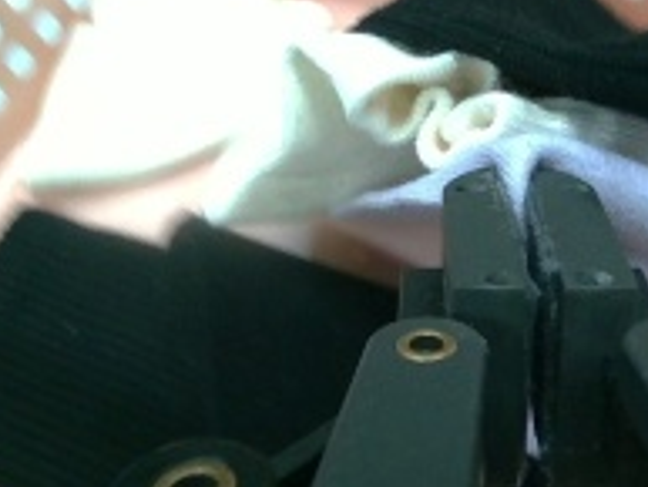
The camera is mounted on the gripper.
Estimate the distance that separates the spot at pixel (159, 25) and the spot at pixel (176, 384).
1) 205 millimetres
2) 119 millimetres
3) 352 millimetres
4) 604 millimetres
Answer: 2) 119 millimetres
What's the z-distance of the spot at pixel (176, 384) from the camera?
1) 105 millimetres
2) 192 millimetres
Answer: 2) 192 millimetres
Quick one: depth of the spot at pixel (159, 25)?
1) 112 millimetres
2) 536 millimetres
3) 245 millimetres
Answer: 3) 245 millimetres
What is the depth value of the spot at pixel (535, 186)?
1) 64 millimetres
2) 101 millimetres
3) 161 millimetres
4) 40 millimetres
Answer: 2) 101 millimetres
